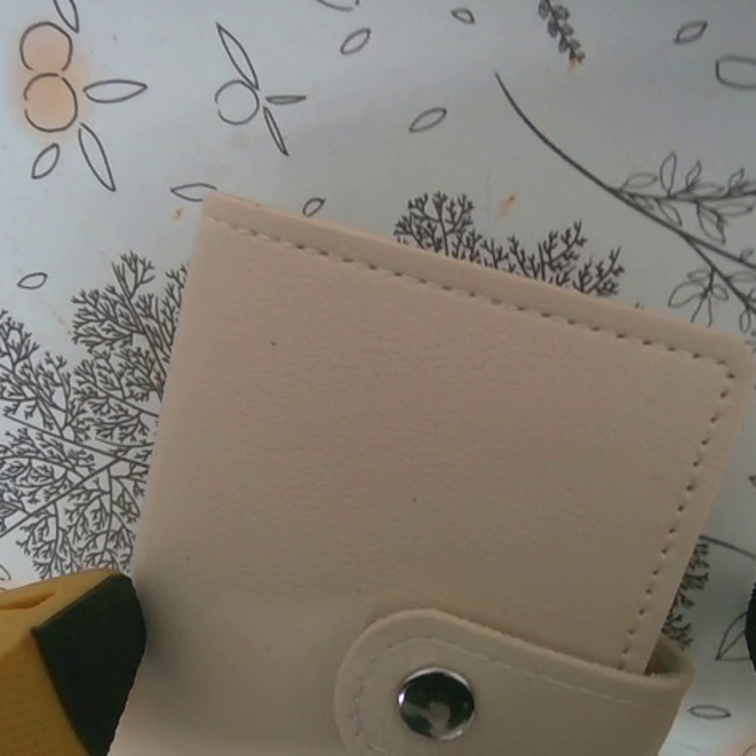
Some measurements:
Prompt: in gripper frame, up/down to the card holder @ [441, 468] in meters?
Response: up 0.026 m

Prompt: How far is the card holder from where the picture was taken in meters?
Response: about 0.079 m

